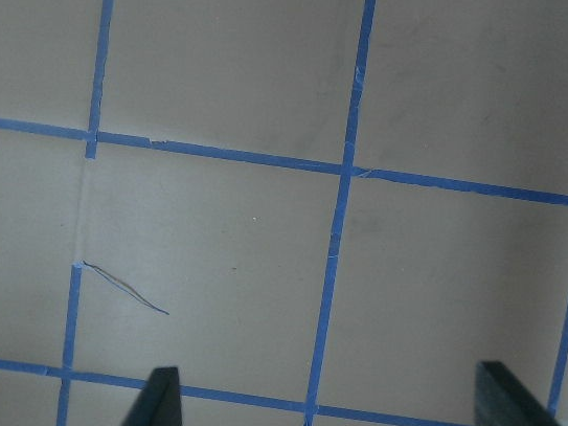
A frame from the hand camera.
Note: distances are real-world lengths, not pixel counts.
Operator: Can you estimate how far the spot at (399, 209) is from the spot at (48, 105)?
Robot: 35.0cm
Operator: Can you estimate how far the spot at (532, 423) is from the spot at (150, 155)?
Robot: 41.4cm
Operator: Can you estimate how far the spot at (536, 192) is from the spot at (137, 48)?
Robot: 40.2cm
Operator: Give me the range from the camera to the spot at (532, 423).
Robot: 11.2cm
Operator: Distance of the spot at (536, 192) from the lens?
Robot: 46.2cm
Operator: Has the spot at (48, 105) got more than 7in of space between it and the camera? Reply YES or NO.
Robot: YES
